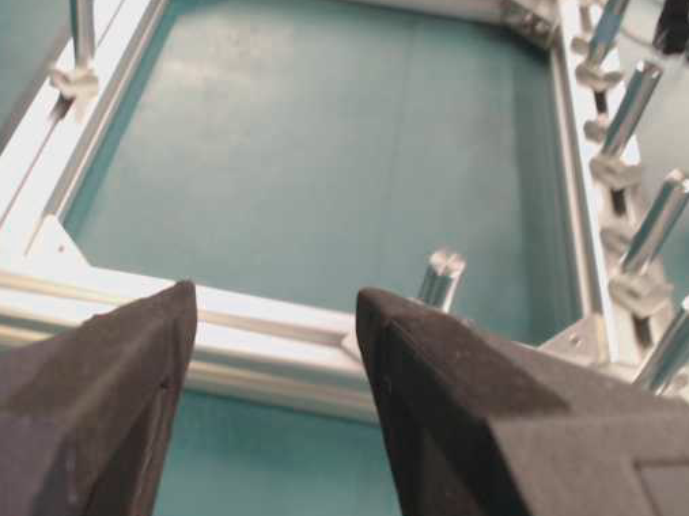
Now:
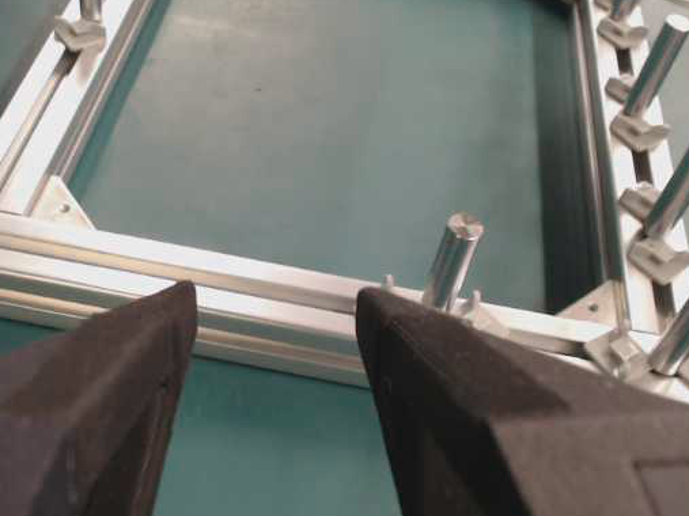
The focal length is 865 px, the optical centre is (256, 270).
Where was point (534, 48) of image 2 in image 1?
[514, 91]
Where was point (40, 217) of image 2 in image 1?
[36, 257]
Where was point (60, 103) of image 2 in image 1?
[55, 147]
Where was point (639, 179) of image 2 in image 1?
[617, 217]
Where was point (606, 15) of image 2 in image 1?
[583, 59]
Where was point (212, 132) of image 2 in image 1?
[203, 174]
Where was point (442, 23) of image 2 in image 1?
[425, 68]
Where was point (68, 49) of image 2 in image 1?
[62, 96]
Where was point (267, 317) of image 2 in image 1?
[258, 352]
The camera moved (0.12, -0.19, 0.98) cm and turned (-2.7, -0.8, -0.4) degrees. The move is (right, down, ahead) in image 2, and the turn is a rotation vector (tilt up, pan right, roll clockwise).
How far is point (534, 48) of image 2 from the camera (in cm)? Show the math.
Same point in image 1: (514, 91)
Lens distortion: small
Corrected for the turn = (514, 91) rotated by (2.7, 0.8, 0.4) degrees = (532, 49)
Parallax in x = 532 − 534 = -2 px, too small to triangulate
Depth ≈ 50.5 cm
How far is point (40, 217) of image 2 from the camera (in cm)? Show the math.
Same point in image 1: (36, 257)
Lens distortion: small
Corrected for the turn = (36, 257) rotated by (2.7, 0.8, 0.4) degrees = (49, 215)
Parallax in x = 49 − 40 = 9 px, too small to triangulate
Depth ≈ 35.8 cm
